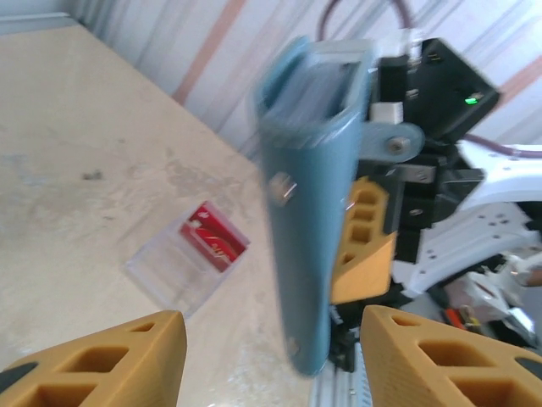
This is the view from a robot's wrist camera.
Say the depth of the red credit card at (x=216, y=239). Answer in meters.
0.457
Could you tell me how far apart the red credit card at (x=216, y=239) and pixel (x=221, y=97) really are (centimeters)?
43.1
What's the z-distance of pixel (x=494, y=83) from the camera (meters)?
0.638
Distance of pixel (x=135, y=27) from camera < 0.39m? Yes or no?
No
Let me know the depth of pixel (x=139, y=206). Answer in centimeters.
49.1
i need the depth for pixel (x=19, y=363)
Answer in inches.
2.6
